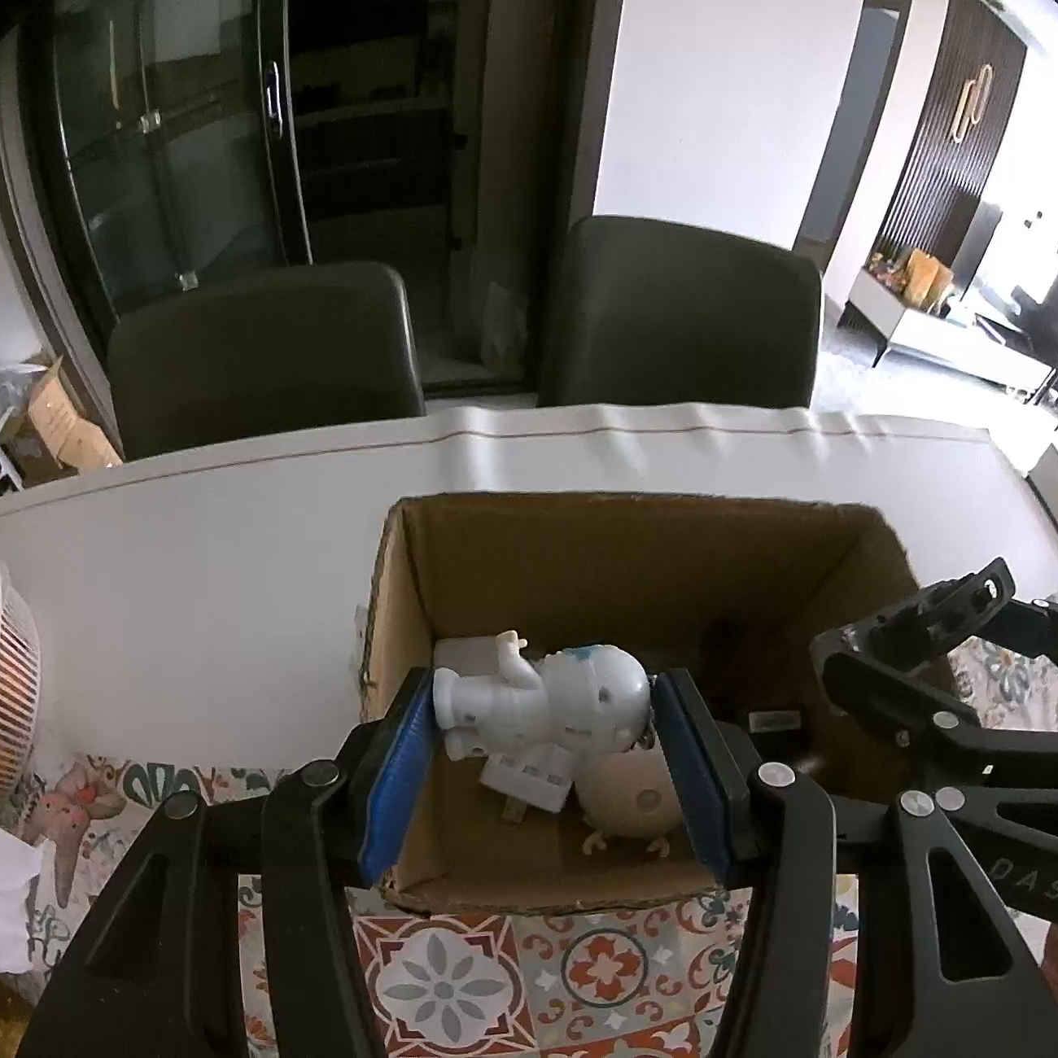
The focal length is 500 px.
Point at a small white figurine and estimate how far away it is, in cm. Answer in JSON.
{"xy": [586, 699], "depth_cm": 10.7}
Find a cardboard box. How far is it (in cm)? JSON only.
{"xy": [726, 589], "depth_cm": 25.7}
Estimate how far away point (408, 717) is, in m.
0.097
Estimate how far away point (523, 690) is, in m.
0.110
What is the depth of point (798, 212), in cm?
101.3
